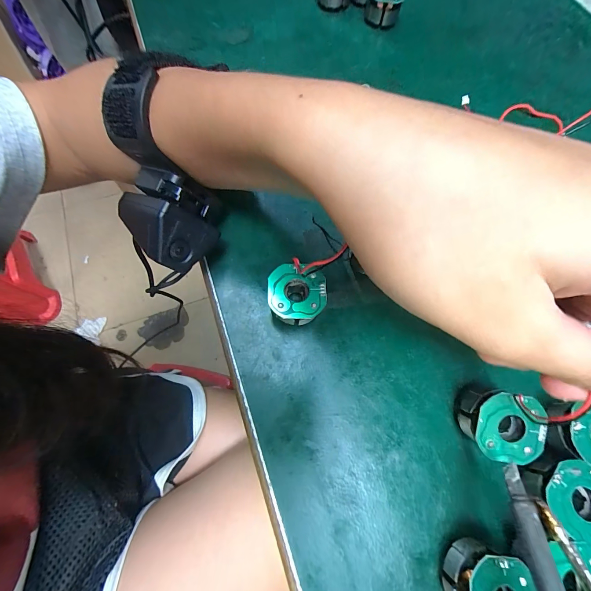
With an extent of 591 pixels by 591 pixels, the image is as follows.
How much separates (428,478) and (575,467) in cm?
6.1

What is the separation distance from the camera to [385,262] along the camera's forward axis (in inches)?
2.84

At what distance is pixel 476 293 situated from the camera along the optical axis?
0.218ft

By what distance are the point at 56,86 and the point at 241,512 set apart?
290 millimetres

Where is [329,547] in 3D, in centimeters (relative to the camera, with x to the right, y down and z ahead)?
(1.5, 11.2, 13.4)

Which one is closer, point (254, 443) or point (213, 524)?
point (254, 443)

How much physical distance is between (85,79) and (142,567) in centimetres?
32.5

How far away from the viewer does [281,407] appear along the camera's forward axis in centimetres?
15.5

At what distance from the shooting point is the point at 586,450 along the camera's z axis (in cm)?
13.1

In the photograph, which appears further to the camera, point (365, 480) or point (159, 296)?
point (159, 296)

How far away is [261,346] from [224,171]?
90 mm

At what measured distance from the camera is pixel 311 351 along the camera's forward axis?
16.4 cm

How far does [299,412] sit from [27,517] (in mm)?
215

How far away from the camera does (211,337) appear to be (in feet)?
3.163

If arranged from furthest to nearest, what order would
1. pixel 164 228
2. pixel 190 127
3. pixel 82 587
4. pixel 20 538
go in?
pixel 82 587 > pixel 20 538 > pixel 164 228 > pixel 190 127

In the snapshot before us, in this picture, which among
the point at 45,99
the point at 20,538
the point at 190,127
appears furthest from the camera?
the point at 20,538

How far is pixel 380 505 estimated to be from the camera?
0.141 metres

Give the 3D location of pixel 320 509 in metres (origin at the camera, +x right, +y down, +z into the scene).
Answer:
(0.012, 0.099, 0.139)

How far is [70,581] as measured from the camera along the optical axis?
0.718 feet

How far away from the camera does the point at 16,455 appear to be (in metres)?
0.214

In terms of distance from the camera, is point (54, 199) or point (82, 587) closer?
point (82, 587)

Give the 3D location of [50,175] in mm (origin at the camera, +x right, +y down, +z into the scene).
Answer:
(-167, -82, 204)

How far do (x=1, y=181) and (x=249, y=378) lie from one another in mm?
178
